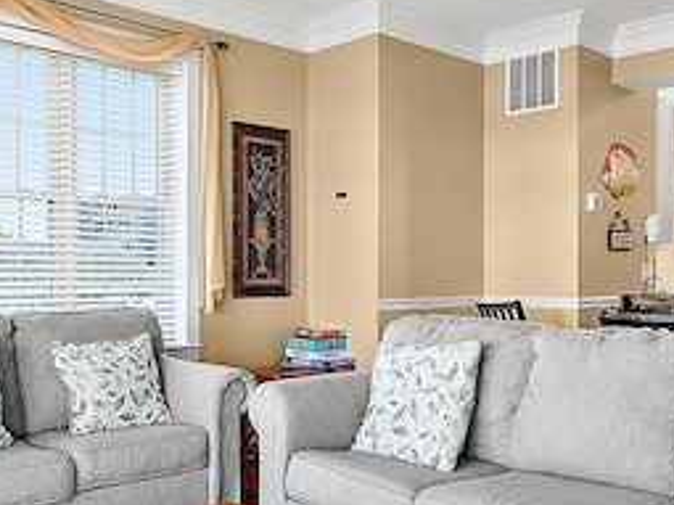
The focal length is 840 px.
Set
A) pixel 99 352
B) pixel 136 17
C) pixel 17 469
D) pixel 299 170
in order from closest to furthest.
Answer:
pixel 17 469
pixel 99 352
pixel 136 17
pixel 299 170

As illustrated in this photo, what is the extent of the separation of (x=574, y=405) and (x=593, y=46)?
337 cm

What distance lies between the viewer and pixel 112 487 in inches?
127

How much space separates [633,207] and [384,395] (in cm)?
347

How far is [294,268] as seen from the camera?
17.5 ft

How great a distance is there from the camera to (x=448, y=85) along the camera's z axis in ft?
18.2

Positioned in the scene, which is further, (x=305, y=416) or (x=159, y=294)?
(x=159, y=294)

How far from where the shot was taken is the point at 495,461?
297 centimetres

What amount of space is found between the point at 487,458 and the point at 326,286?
246 cm

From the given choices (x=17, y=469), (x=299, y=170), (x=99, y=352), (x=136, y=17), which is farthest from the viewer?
(x=299, y=170)

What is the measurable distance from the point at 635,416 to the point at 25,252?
298cm

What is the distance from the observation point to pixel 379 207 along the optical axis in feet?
16.5

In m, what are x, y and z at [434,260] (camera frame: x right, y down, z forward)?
(0.63, 0.05, 5.44)

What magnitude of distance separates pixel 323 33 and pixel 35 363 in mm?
2851

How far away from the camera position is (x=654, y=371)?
2635 mm

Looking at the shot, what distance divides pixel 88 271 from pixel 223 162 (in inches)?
41.5

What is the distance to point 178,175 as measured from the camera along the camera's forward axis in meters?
4.78

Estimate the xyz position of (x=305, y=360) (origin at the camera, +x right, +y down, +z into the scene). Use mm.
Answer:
(-193, 640, 4908)

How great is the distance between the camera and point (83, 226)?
4399 mm

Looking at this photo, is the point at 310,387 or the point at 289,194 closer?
the point at 310,387

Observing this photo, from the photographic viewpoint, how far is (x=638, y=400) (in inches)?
103

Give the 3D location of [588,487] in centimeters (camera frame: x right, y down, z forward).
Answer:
(76, 72, 258)

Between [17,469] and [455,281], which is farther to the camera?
[455,281]
